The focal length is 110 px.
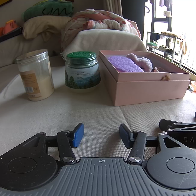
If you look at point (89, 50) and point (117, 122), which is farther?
point (89, 50)

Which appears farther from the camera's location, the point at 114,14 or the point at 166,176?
the point at 114,14

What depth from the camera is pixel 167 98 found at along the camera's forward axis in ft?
0.74

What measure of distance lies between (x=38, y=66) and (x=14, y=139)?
143 millimetres

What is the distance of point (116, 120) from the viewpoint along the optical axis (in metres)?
0.18

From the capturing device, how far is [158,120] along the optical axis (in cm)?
17.9

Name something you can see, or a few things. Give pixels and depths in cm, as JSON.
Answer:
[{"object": "lilac fluffy cloth", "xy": [142, 61], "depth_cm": 27.6}, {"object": "purple sponge", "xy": [123, 64], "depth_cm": 23.6}, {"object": "green-lidded jar", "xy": [82, 72], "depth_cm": 22.0}]

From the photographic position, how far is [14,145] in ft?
0.43

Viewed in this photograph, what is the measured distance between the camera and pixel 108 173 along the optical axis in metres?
0.05

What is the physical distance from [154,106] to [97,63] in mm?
150

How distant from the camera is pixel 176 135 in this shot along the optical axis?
0.315 feet

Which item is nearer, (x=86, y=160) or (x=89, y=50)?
(x=86, y=160)

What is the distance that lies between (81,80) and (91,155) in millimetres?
148

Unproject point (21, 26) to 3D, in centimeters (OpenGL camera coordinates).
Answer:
(-75.5, 69.9, -73.8)

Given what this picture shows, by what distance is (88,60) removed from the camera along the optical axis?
21.9 centimetres

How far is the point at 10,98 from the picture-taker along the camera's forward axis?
0.24m

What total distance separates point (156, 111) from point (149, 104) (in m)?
0.02

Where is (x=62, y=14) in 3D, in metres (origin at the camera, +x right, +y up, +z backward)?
(-0.308, 0.705, -0.724)
